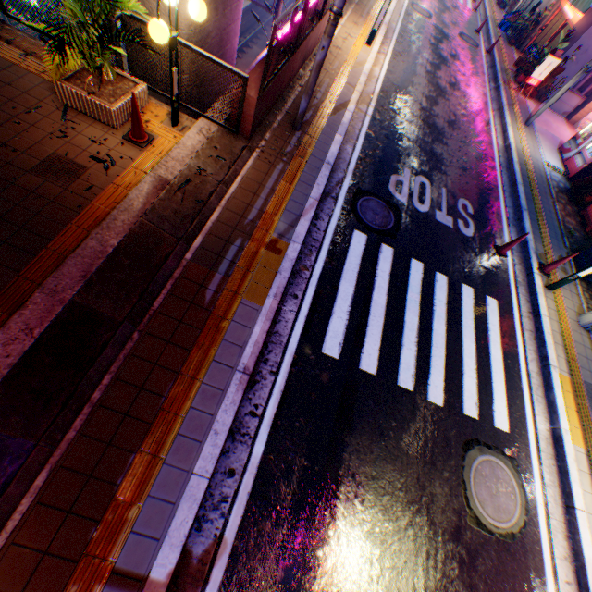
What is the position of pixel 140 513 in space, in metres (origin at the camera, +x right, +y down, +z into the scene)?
(-1.76, 2.47, 3.35)

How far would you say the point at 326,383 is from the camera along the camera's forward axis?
4.99 meters

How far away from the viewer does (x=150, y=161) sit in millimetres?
5367

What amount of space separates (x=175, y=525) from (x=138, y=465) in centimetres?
80

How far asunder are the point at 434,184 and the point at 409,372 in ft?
20.2

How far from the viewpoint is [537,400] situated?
634 cm

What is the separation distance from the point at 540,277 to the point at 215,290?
28.5ft

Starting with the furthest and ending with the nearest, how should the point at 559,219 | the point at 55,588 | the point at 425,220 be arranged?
the point at 559,219 → the point at 425,220 → the point at 55,588

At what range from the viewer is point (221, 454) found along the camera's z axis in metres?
4.02

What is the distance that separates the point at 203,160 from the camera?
5.79 m

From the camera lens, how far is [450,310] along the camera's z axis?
6.74 meters

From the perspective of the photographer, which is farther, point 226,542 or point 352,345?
point 352,345

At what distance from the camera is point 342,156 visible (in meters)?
8.01

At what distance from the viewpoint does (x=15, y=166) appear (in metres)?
4.51

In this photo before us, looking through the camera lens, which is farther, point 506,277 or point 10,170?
point 506,277

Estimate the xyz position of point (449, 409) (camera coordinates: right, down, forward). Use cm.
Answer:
(287, 212, 554)

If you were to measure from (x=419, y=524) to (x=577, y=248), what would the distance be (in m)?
9.90

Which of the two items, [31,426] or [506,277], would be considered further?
[506,277]

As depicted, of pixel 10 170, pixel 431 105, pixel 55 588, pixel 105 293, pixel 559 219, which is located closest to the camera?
pixel 55 588

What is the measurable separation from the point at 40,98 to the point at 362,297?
22.6ft

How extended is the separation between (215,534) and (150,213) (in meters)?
4.68

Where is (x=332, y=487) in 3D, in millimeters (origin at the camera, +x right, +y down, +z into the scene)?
(532, 2780, 4309)

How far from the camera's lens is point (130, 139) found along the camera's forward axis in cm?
538
